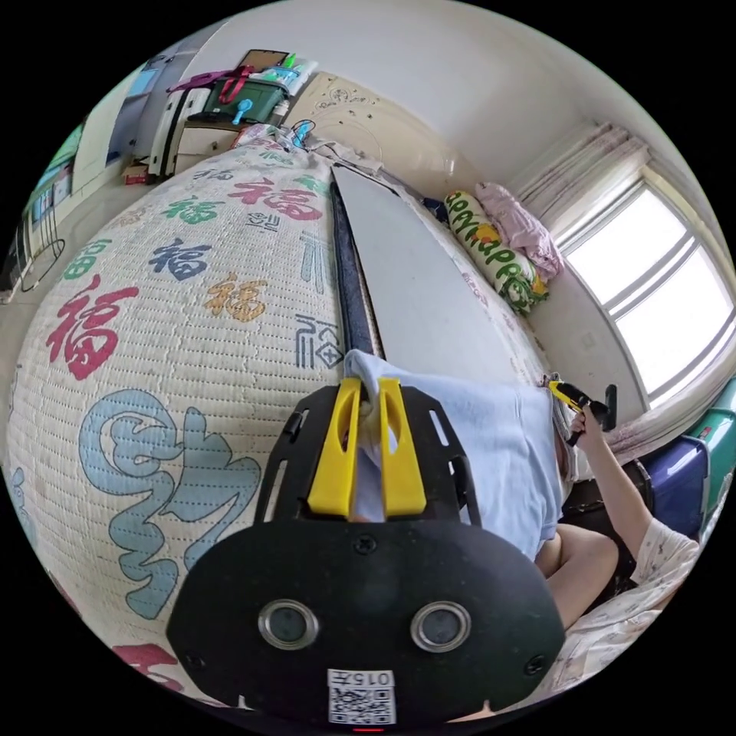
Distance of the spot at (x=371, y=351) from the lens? 31.0 cm
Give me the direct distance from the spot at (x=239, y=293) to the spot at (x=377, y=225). 55.0 cm
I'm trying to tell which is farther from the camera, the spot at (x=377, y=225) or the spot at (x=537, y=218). the spot at (x=537, y=218)
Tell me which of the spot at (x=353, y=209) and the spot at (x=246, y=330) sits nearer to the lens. the spot at (x=246, y=330)
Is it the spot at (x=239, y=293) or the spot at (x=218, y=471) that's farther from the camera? the spot at (x=239, y=293)
